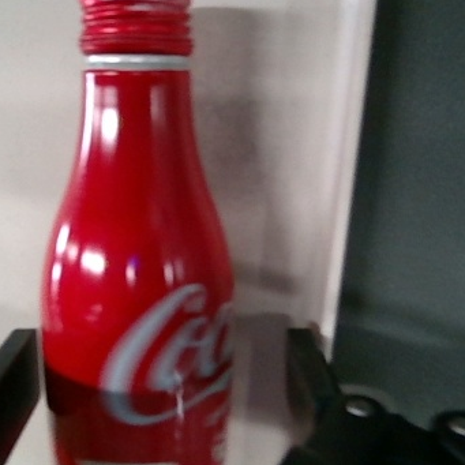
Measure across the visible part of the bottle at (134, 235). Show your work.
Real size ≈ 4.2 cm
Edge pixels: (53, 235), (222, 235)
Size in the image = 222 - 53 = 169 px
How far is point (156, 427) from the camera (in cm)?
12.8
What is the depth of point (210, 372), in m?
0.13
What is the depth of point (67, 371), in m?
0.13
